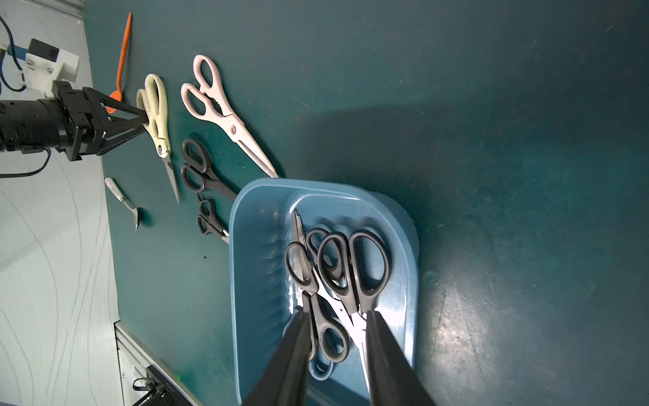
sideways offset the black-handled scissors at <201, 170> vs gripper
Answer in a sentence. Answer: The lateral shift required before the jaws line up with the black-handled scissors at <201, 170> is 18.3 centimetres left.
Teleop check — nudging the hand 10 centimetres forward, would it still be short of the black-handled scissors at <201, 170>? True or false? Answer: True
